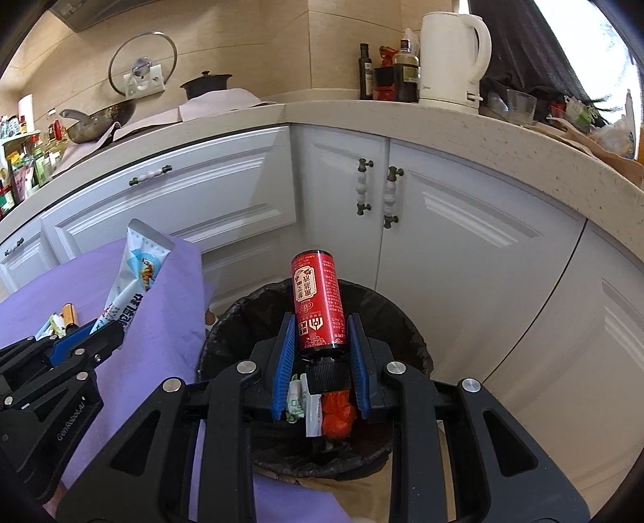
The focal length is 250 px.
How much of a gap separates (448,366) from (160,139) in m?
0.86

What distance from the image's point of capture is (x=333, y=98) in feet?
2.39

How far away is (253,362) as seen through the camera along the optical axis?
0.08 m

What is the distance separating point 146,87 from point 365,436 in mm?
1325

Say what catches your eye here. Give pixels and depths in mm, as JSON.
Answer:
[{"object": "red bottle", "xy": [320, 302], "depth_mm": 114}, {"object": "pale speckled counter", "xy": [463, 125], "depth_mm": 234}]

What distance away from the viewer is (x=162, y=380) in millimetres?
160

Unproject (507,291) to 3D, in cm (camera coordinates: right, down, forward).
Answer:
(26.6, 4.6, 28.4)

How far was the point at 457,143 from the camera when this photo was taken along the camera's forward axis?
0.26 metres

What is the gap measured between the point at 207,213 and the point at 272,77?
741mm

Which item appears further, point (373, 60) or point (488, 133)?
point (373, 60)

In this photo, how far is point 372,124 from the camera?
0.37 m

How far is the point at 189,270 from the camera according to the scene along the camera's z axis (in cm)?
36.3

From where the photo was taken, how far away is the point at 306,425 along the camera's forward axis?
0.29 metres

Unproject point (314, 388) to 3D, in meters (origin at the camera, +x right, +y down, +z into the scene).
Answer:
(-0.004, 0.058, 0.102)

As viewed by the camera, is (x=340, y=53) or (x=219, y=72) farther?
(x=219, y=72)

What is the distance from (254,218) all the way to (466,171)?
0.59 m

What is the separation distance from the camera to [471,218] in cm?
30.9

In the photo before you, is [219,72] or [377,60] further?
[219,72]
